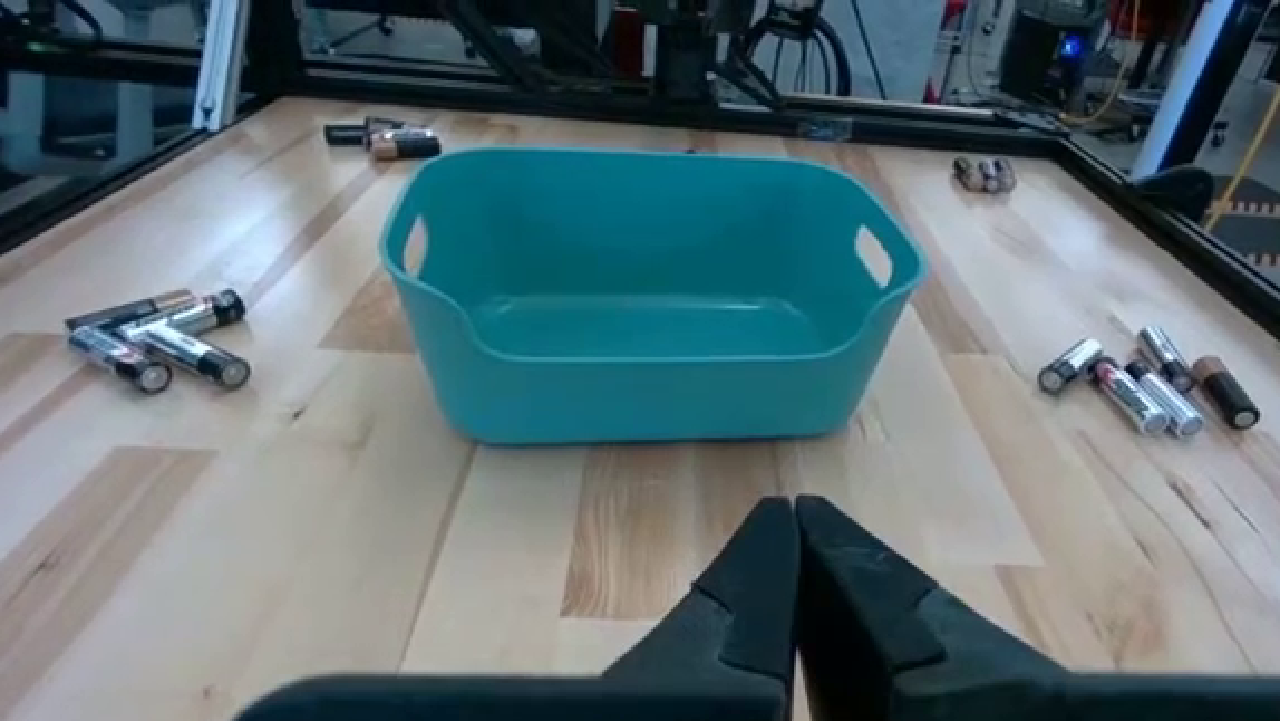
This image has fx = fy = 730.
Quick one: depth of the dark copper-ended battery at x=1236, y=409? Round it. Answer in a sentence.
Answer:
The depth of the dark copper-ended battery at x=1236, y=409 is 35 cm.
is the darker blue-teal bin at x=647, y=302 thinner than 30 cm across
Answer:
Yes.
The darker blue-teal bin at x=647, y=302 and the dark copper-ended battery at x=1236, y=409: distance? Round it. Answer in a sentence.
Answer:
Measured in 3D, the distance from the darker blue-teal bin at x=647, y=302 to the dark copper-ended battery at x=1236, y=409 is 30 cm.
How far is the darker blue-teal bin at x=647, y=302 from where the picture was taken? Round it. Answer in a sentence.
Answer:
Relative to the camera, the darker blue-teal bin at x=647, y=302 sits at a depth of 40 cm.
